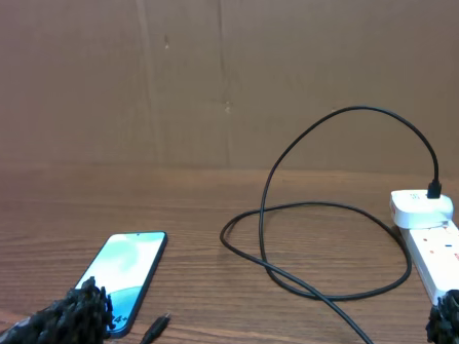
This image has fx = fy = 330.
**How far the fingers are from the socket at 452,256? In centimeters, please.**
Roughly 31.9 centimeters.

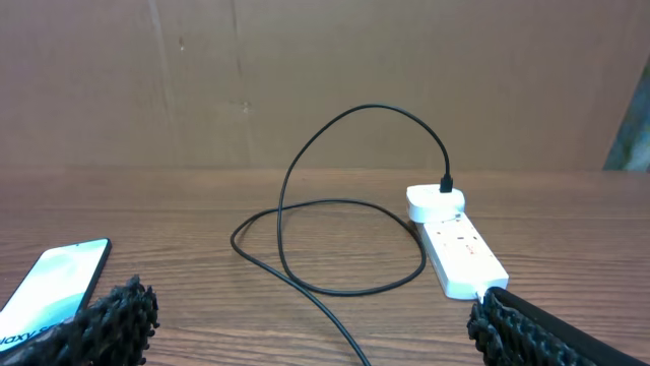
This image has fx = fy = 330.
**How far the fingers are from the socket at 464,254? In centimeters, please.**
Roughly 30.8 centimeters.

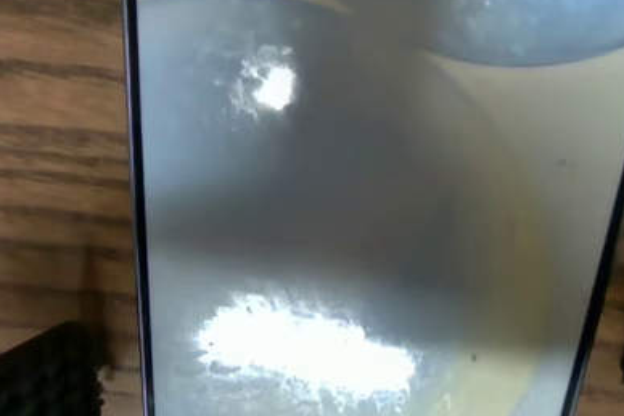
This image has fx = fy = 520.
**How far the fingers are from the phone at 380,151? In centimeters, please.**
Roughly 3.9 centimeters.

